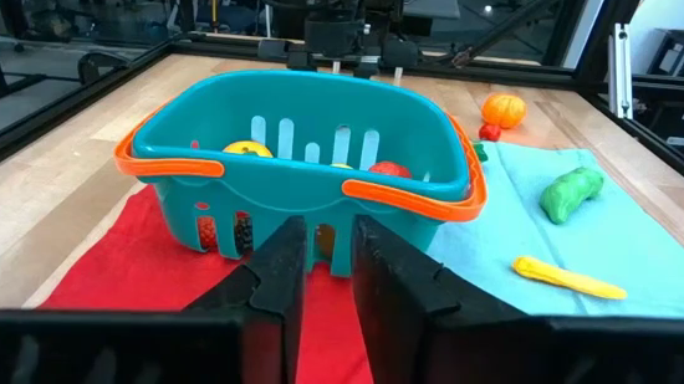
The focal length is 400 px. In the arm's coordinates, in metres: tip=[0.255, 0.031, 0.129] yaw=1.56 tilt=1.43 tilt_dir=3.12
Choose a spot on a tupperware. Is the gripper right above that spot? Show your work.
Tupperware: at (296, 173)
Where the gripper would land: below the image
Gap right in the image ≈ -0.006 m
Gap up in the image ≈ 0.108 m
Image right, in the arm's axes = (cos(yaw), sin(yaw)) = (cos(1.56), sin(1.56)) = (0.011, 1.000)
Image up, in the arm's axes = (-sin(yaw), cos(yaw)) = (-1.000, 0.011)
Move = gap right * image right + gap up * image up = -0.006 * (0.011, 1.000) + 0.108 * (-1.000, 0.011) = (-0.108, -0.005) m
Target = tip + move = (0.255, 0.031) + (-0.108, -0.005) = (0.147, 0.026) m
Length of the move = sqrt((-0.108)^2 + (-0.005)^2) = 0.108 m
Lined up (within 0.02 m)? 0.108 >= 0.02, so no
